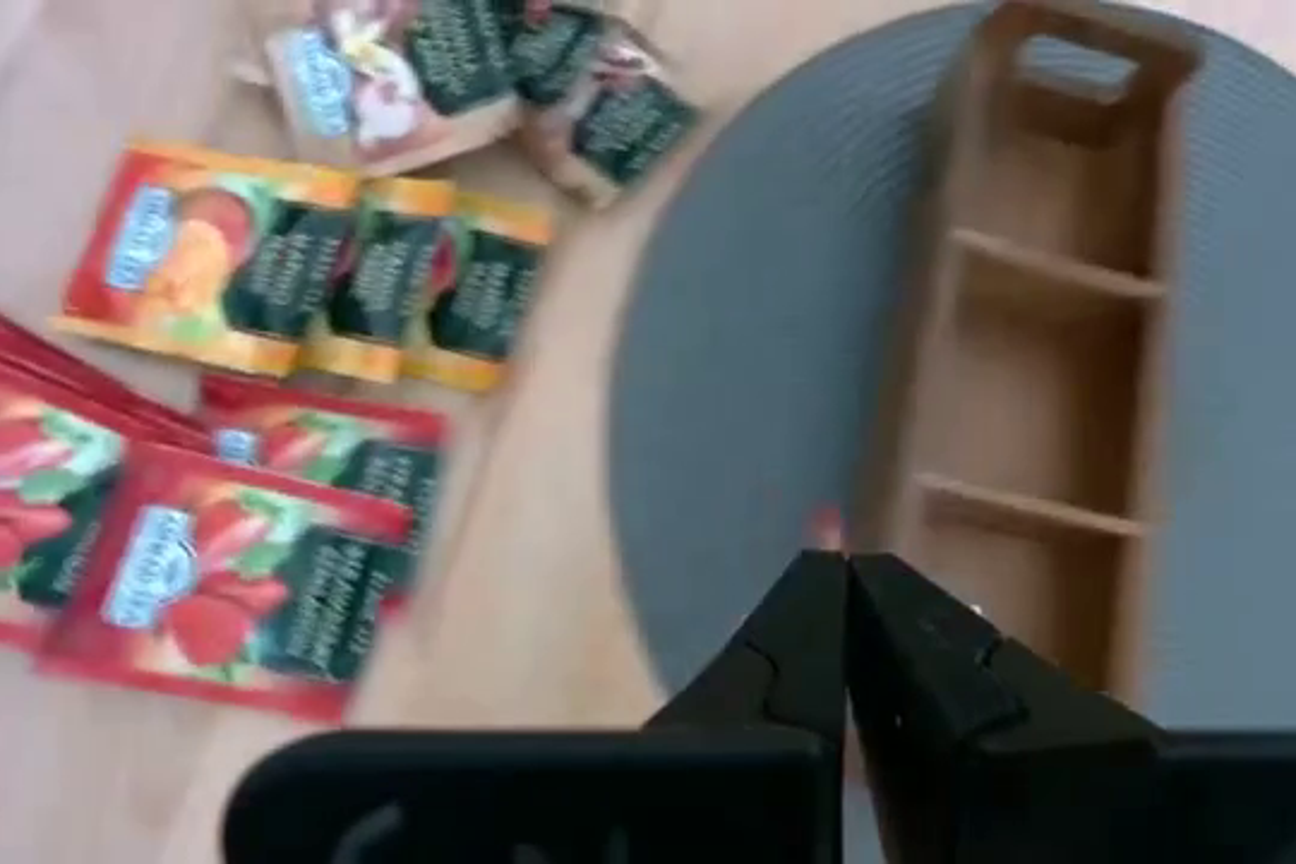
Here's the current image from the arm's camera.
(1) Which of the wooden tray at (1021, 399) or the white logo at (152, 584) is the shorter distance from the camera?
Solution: white logo
